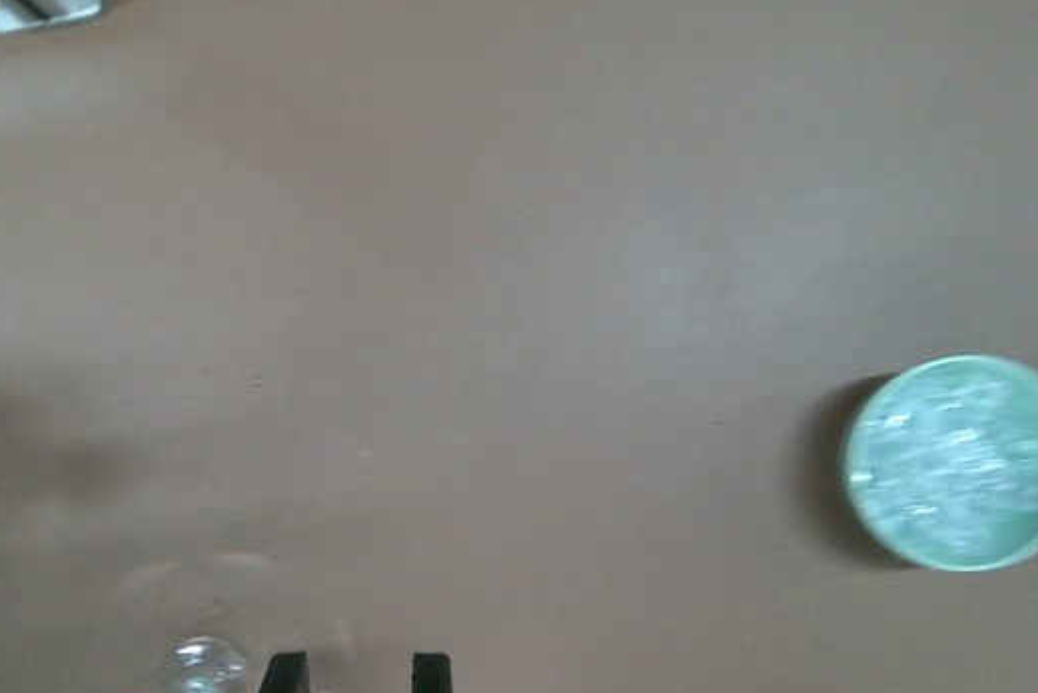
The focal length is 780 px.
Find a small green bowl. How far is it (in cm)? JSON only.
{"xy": [917, 440], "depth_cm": 48.8}
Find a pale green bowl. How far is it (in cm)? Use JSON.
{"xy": [1011, 536], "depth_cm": 48.2}
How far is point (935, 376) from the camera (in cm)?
49.0
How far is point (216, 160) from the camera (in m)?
0.564
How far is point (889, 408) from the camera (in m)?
0.489
